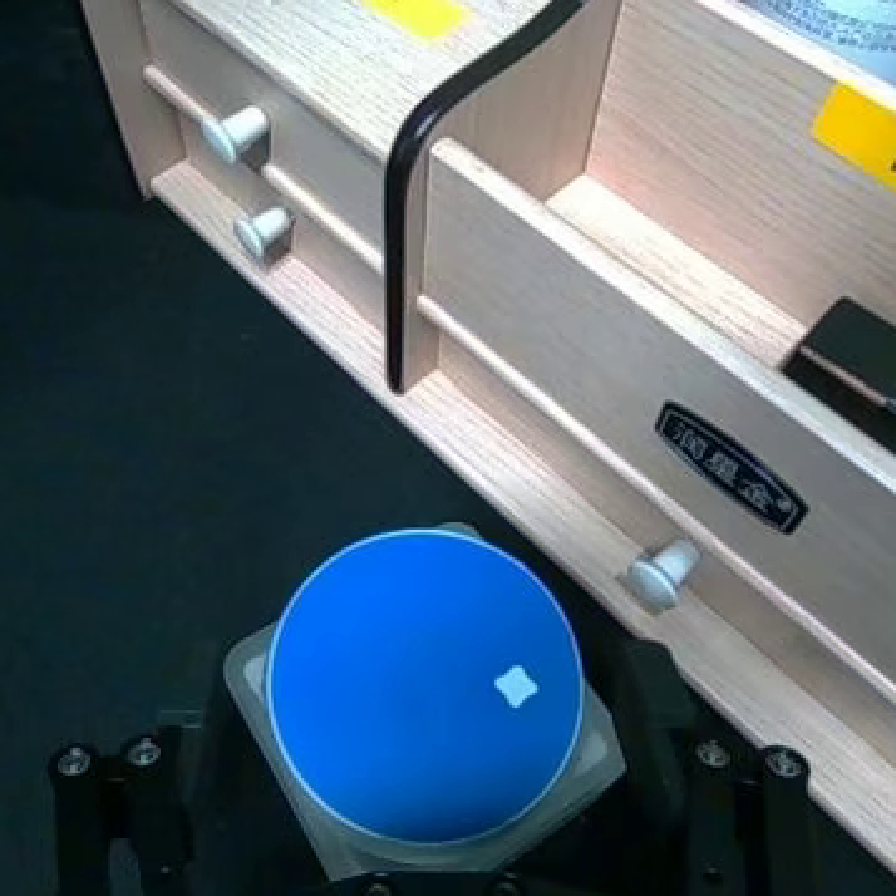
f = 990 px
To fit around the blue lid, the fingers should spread 5 centimeters.
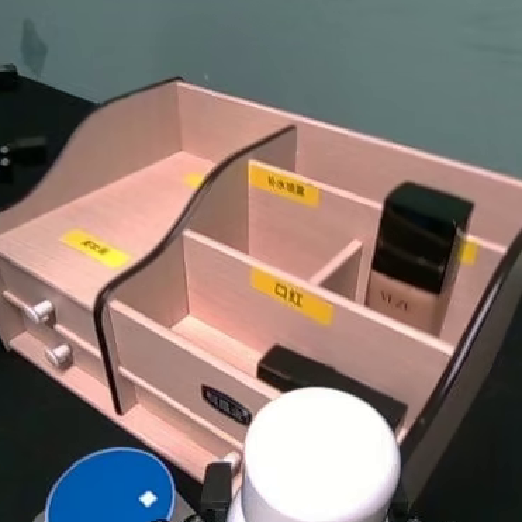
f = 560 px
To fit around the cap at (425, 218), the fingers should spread 4 centimeters.
